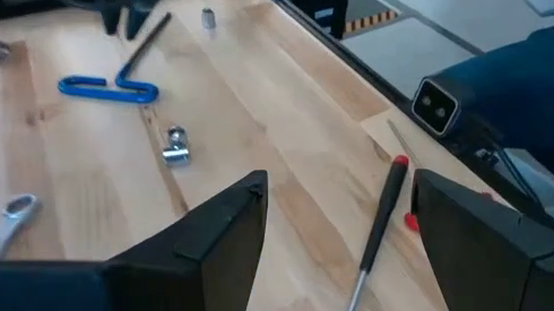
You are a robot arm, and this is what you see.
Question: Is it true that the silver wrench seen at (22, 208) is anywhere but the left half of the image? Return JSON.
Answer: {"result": "no"}

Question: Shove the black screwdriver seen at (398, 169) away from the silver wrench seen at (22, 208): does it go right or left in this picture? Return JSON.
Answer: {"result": "right"}

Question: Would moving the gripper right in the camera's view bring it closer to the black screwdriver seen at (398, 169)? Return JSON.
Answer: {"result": "yes"}

